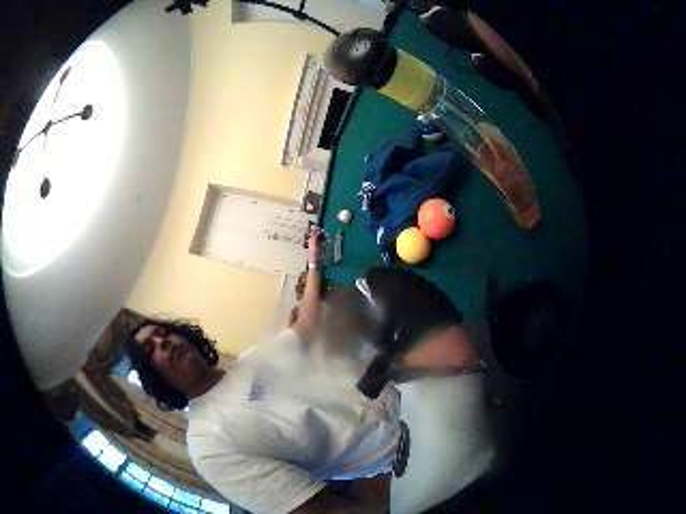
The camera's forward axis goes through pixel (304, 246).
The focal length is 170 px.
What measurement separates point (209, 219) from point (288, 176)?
191.3 centimetres

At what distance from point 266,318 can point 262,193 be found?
94.08 inches

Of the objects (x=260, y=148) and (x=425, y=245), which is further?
(x=260, y=148)

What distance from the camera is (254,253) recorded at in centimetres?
316.5

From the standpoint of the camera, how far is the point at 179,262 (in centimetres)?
269.7

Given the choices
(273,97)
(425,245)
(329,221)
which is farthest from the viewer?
(273,97)

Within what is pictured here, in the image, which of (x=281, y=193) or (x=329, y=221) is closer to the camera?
(x=329, y=221)

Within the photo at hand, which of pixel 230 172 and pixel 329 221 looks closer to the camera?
pixel 329 221

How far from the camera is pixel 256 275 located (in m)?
2.93

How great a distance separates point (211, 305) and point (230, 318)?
0.41 metres

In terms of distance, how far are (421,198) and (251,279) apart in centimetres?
296.8

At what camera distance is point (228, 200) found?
3400mm

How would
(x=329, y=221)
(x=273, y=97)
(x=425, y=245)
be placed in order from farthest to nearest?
(x=273, y=97)
(x=329, y=221)
(x=425, y=245)

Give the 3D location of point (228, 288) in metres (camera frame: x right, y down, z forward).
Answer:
(-1.338, 0.750, 2.722)

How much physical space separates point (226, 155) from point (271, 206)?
1.46m

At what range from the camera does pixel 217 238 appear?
314.5 centimetres

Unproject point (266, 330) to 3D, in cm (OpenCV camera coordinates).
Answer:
(-61.9, 142.1, 253.1)

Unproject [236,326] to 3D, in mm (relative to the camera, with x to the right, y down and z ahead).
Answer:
(-1111, 1342, 2451)

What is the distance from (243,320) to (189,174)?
3.16 meters

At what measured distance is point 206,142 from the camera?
8.961 feet

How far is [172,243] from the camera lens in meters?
2.79

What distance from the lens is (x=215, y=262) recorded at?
2.86 metres

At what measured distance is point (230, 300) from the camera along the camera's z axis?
262.9cm
